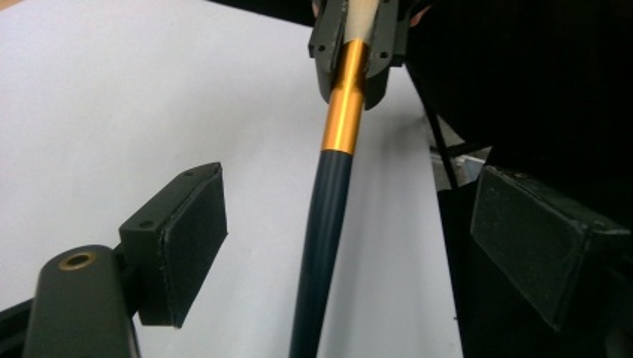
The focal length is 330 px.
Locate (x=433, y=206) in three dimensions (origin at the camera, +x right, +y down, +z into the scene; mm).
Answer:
(107, 25, 295)

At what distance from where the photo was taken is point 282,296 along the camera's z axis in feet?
0.699

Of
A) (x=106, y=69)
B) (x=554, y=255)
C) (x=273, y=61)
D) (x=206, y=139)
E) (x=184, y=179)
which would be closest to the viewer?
(x=554, y=255)

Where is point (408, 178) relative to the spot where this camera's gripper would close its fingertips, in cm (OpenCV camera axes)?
(7.8, -0.3, 20.0)

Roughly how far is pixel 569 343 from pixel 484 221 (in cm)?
18.2

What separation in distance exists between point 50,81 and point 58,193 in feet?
0.458

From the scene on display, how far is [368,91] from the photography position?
124 mm

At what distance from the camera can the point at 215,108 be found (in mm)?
322

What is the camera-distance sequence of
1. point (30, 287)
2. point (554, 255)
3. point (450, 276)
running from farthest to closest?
point (450, 276) > point (30, 287) > point (554, 255)

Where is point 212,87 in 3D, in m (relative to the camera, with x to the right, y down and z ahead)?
(-0.110, -0.097, 0.343)

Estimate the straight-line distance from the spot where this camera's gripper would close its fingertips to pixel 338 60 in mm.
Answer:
52

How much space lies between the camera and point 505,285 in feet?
0.819

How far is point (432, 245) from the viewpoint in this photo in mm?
266

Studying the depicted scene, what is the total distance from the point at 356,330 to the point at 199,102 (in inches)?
9.93

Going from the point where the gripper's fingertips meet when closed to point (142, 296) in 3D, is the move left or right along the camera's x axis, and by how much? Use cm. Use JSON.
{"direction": "left", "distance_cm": 4.7}

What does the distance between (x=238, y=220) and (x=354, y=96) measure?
0.506ft

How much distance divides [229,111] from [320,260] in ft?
0.849

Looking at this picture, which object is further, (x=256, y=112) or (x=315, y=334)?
(x=256, y=112)

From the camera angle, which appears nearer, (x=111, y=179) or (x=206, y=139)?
(x=111, y=179)

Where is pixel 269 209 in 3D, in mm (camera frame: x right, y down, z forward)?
(-37, 24, 256)

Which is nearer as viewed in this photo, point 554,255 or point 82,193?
point 554,255

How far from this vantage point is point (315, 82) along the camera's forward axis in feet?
1.266

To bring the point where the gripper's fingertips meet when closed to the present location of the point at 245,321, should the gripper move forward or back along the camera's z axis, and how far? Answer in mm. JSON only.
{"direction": "forward", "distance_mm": 86}

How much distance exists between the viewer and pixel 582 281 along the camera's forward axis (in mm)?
65

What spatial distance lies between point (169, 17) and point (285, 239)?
35.2 cm

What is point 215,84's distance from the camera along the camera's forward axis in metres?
0.347

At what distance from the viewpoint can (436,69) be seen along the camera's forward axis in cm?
30.2
